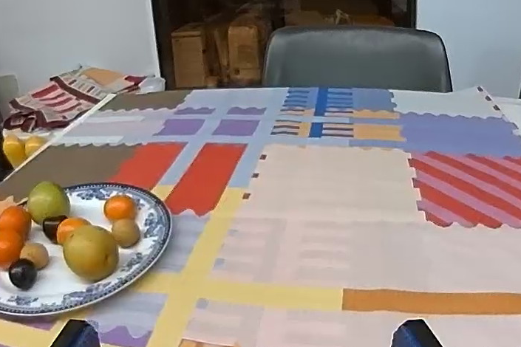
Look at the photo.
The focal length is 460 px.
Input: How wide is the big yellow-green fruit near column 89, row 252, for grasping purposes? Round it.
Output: 2 in
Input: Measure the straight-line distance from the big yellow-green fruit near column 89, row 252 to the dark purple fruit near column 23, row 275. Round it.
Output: 3 in
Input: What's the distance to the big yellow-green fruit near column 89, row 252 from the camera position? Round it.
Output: 14 in
